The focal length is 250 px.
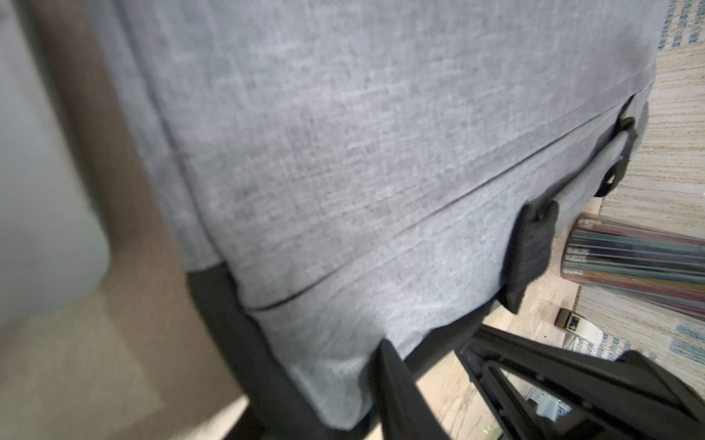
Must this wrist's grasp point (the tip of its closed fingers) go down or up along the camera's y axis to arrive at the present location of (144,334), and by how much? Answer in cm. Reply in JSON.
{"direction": "up", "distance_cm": 2.1}

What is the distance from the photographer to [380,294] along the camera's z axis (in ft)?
0.263

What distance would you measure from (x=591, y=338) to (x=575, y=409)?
0.346m

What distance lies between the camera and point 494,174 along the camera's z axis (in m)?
0.093

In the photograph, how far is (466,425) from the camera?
0.755 feet

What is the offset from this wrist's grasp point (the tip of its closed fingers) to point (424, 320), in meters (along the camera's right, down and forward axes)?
(0.032, -0.011, 0.003)

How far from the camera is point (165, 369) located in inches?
2.73

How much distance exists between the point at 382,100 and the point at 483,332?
0.417 feet

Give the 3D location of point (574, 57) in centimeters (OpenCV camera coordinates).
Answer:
(10.6, -6.8, 11.4)

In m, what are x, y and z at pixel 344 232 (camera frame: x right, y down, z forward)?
(0.000, 0.004, 0.066)

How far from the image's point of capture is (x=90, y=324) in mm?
58

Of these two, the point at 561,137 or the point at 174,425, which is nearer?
the point at 174,425

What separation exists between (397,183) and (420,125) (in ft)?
0.053

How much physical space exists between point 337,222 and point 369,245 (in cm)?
1.3

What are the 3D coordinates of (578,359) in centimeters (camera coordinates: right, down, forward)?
(11.3, 6.5, 11.9)

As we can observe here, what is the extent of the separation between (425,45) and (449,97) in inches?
0.62

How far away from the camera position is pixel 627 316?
425 millimetres

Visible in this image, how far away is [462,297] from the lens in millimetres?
113

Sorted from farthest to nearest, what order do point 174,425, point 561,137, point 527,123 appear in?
point 561,137, point 527,123, point 174,425

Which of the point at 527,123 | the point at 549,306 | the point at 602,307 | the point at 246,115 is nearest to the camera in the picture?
the point at 246,115

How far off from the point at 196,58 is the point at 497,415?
7.31 inches

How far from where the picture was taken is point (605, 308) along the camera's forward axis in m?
0.449

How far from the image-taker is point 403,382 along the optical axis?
0.073 metres

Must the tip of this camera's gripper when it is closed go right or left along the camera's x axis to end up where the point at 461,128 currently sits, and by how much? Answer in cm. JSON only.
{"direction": "right", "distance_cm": 3.7}

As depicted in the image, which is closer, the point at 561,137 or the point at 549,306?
the point at 561,137

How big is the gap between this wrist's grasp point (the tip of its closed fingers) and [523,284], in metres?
0.110

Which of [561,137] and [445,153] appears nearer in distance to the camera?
[445,153]
